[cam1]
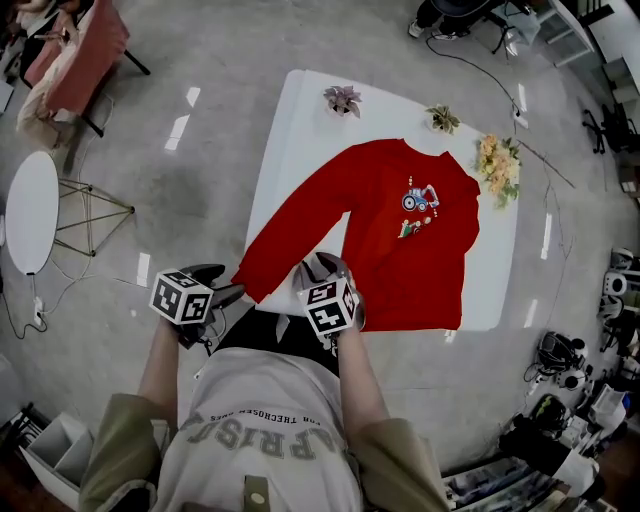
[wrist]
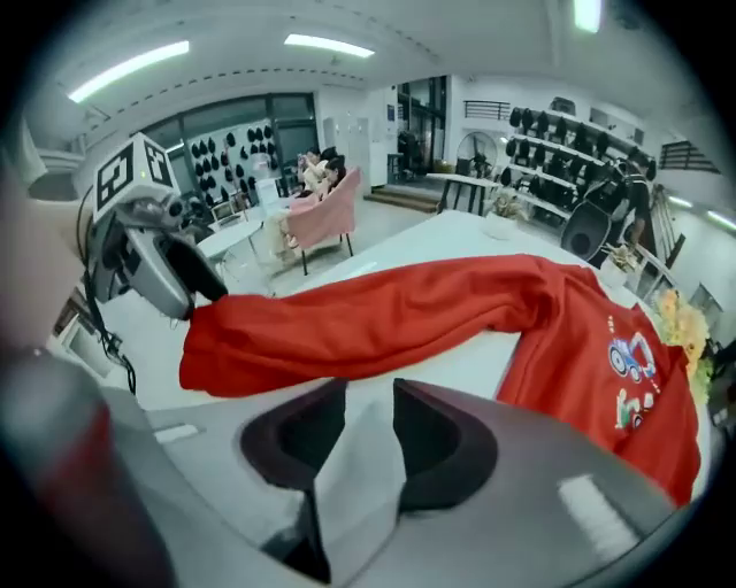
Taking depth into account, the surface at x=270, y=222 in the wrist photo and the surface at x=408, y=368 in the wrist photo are 1.76 metres apart.
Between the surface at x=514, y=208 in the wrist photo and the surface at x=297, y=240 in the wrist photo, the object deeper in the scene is the surface at x=297, y=240 in the wrist photo.
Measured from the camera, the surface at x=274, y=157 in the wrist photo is 2.69 metres away.
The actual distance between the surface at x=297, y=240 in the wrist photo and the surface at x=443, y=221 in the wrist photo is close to 1.44 metres.
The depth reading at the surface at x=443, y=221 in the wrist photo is 0.35 metres.
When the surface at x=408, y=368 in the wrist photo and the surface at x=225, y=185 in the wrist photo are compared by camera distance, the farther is the surface at x=225, y=185 in the wrist photo.
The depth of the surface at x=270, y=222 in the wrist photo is 1.43 metres.
